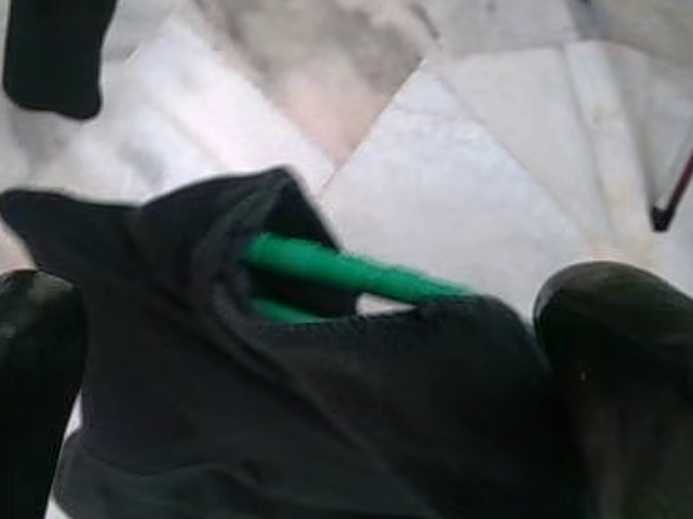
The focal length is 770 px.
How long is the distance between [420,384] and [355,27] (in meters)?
1.04

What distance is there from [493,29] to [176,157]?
1.724ft

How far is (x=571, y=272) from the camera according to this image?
93 millimetres

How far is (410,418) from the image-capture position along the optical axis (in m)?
0.09

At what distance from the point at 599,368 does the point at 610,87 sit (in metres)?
1.17

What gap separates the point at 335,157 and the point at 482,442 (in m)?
0.90

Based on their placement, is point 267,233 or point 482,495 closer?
point 482,495

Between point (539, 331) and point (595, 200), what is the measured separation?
3.372ft

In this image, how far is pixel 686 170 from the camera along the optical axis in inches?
41.02

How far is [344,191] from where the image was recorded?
0.96 metres

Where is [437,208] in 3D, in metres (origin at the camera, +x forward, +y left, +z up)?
(0.991, -0.113, 0.065)

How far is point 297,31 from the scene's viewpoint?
41.03 inches

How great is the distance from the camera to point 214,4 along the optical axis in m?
1.02

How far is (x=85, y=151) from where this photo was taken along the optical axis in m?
0.89

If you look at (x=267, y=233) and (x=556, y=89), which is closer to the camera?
(x=267, y=233)

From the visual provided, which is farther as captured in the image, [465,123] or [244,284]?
[465,123]

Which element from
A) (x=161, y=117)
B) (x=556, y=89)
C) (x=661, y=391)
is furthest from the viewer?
(x=556, y=89)

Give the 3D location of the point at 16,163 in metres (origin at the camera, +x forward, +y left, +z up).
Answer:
(0.856, 0.386, 0.113)

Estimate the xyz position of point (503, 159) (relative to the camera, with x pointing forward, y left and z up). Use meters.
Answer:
(1.052, -0.208, 0.135)

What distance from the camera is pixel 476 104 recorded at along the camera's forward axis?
1079 mm

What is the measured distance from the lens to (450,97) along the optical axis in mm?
1070

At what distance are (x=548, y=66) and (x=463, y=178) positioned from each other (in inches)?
10.03

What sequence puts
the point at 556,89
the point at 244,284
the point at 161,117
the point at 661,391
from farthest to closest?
the point at 556,89, the point at 161,117, the point at 244,284, the point at 661,391
